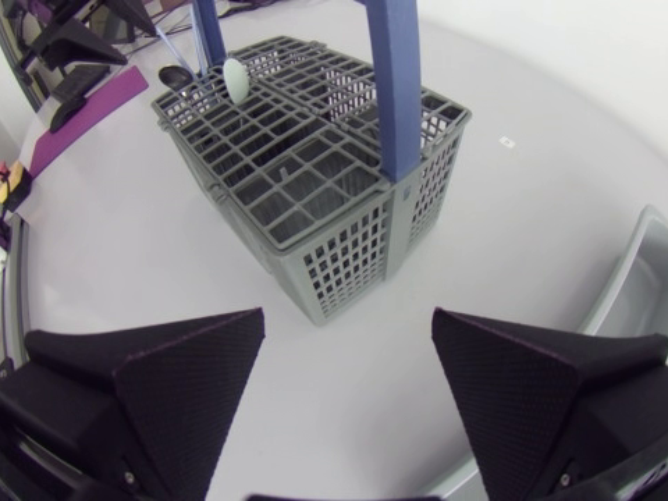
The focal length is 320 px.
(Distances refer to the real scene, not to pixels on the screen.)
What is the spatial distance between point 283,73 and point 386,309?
19.9 cm

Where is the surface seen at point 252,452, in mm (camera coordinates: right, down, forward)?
(-60, 147, 190)

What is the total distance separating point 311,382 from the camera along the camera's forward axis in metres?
0.215

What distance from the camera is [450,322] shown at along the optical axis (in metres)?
0.092

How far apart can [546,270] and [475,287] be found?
0.243 feet

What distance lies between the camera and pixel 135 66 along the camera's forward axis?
0.609 m

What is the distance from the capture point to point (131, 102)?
0.487 meters

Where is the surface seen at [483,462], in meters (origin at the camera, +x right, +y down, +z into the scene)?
(0.041, 0.061, 0.068)

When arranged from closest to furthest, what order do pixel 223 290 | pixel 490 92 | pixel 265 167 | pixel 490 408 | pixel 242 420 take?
pixel 490 408 → pixel 265 167 → pixel 242 420 → pixel 223 290 → pixel 490 92

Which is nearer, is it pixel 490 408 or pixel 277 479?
pixel 490 408

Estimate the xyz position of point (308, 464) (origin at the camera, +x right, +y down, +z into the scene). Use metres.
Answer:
(-0.020, 0.149, 0.184)

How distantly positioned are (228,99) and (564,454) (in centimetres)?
24.8

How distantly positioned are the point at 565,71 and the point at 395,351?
1.835 ft

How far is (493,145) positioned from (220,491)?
43.1 centimetres

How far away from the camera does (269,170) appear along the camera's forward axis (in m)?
0.157

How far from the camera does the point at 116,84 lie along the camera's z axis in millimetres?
564

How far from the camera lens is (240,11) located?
0.717 meters

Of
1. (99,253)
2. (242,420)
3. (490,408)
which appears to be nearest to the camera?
(490,408)

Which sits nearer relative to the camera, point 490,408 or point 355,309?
point 490,408

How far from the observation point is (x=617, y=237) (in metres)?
0.240

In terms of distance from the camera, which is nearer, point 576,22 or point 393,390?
point 393,390

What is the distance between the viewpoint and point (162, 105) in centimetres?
21.2

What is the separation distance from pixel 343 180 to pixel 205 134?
108 millimetres
